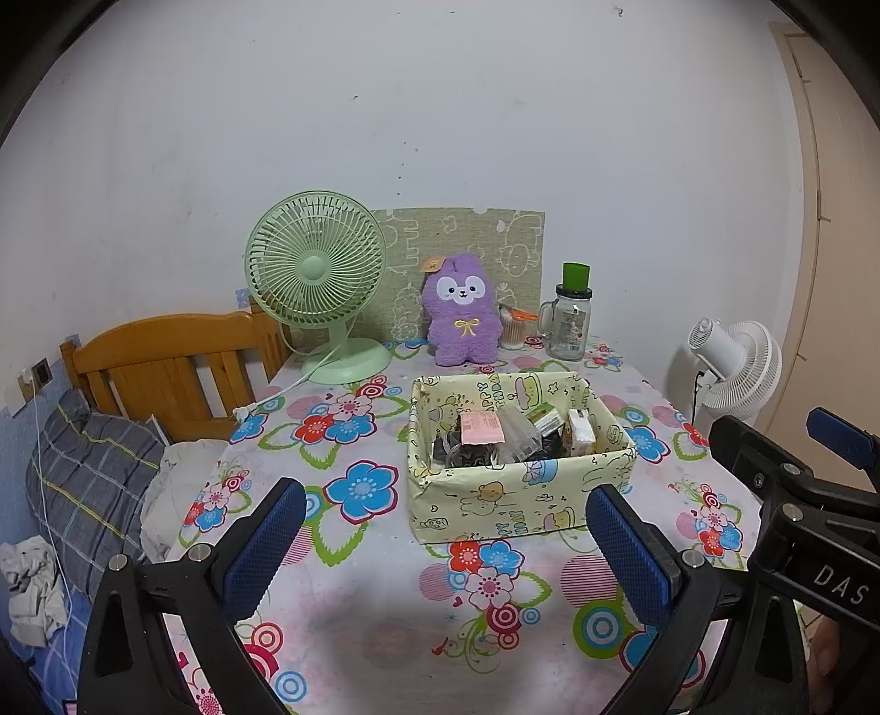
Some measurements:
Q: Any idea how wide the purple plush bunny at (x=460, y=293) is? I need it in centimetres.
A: 12.7cm
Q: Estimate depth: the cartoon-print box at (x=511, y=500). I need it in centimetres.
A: 25.9cm
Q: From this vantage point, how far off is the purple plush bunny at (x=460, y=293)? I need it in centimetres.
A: 60.7cm
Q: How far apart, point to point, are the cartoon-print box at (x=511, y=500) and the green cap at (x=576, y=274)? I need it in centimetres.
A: 46.8cm
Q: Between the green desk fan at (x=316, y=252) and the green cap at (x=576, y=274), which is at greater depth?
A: the green cap
